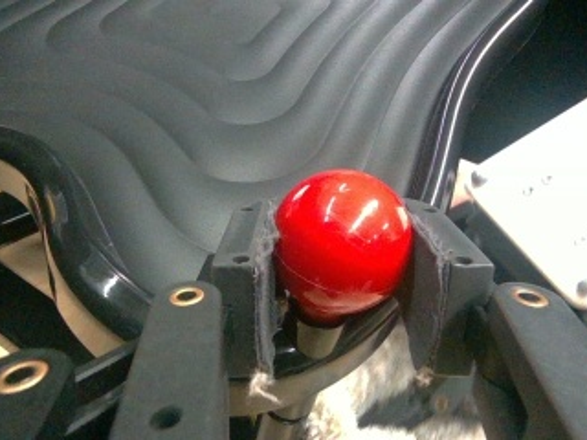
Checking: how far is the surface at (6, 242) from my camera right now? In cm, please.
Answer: 25.8cm
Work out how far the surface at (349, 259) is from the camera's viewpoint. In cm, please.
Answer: 8.7cm
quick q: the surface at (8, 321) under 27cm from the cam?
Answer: yep
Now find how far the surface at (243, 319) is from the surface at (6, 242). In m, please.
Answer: 0.252m
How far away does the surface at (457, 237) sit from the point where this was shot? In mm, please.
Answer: 86mm
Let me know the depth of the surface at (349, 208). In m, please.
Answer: 0.091m
